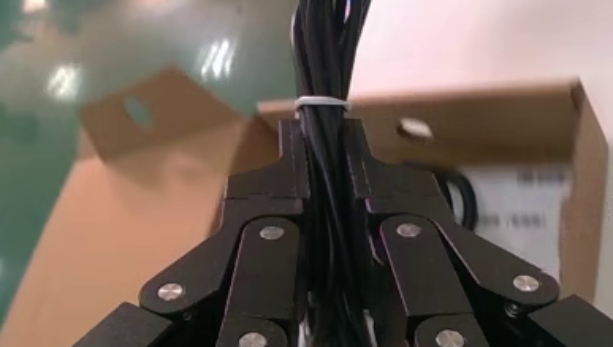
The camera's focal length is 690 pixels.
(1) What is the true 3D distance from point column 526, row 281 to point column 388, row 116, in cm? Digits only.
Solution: 25.3
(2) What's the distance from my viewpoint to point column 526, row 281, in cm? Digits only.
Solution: 11.2
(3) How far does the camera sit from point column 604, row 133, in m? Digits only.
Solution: 0.330
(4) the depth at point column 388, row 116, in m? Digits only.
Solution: 0.361
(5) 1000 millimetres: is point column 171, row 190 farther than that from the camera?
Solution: no
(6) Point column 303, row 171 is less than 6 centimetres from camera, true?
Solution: no
